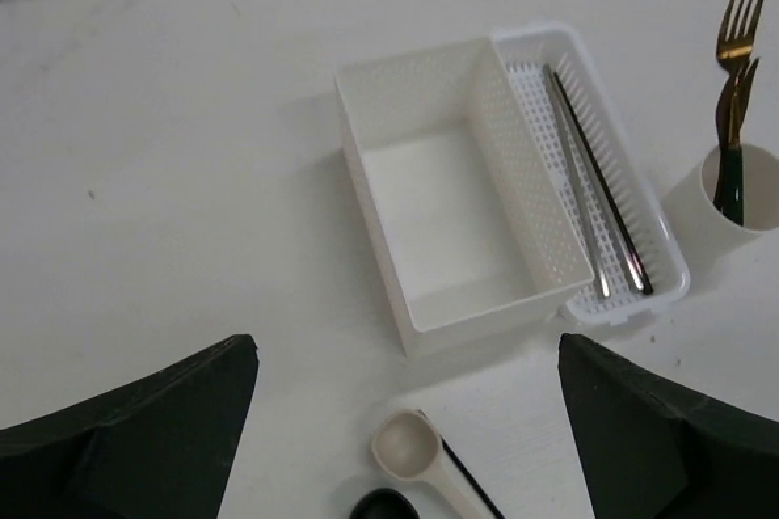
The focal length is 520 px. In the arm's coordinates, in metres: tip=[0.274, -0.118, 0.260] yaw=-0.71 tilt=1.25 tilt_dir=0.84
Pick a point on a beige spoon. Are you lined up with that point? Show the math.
Beige spoon: pixel (407, 441)
Where the gripper would land, going straight down: (393, 426)
Offset right in the picture ≈ 0.011 m
Offset up in the picture ≈ -0.009 m
Picture right, in the arm's axes = (cos(yaw), sin(yaw)) = (cos(-0.71), sin(-0.71)) = (0.758, -0.652)
Picture up, in the arm's axes = (-sin(yaw), cos(yaw)) = (0.652, 0.758)
Move = offset right × picture right + offset up × picture up = 0.011 × (0.758, -0.652) + (-0.009) × (0.652, 0.758) = (0.002, -0.014) m
New position = tip + move = (0.274, -0.118) + (0.002, -0.014) = (0.276, -0.132) m
Length of the move = √(0.002² + (-0.014)²) = 0.014 m
Lined up (within 0.02 m)? 0.014 < 0.02, so yes
